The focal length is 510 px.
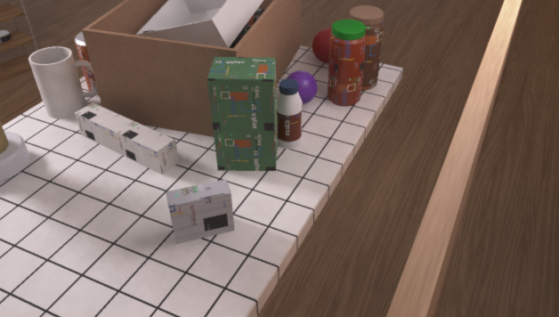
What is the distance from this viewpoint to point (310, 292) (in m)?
1.629

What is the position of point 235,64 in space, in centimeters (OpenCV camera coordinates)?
(-6.4, -13.6, 74.3)

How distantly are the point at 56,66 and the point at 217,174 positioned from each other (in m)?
0.336

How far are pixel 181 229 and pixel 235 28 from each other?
15.23 inches

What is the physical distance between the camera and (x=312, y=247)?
5.826 feet

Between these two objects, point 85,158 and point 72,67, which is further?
point 72,67

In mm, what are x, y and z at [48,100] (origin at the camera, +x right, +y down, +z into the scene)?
(-400, -102, 914)

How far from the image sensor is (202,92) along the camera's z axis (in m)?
0.834

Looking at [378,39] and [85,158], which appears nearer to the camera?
[85,158]

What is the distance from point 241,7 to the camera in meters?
0.909

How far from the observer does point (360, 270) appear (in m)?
1.692

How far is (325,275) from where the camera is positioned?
167.9 centimetres

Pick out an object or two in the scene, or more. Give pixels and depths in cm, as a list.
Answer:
- bin [204, 9]: 104.1 cm
- box [200, 211]: 67.4 cm
- jar [346, 61]: 89.2 cm

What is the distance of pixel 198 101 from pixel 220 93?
0.438 ft

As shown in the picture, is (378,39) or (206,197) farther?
(378,39)

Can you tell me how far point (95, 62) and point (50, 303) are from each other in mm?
405

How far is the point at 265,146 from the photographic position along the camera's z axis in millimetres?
781

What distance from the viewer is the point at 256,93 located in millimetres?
723
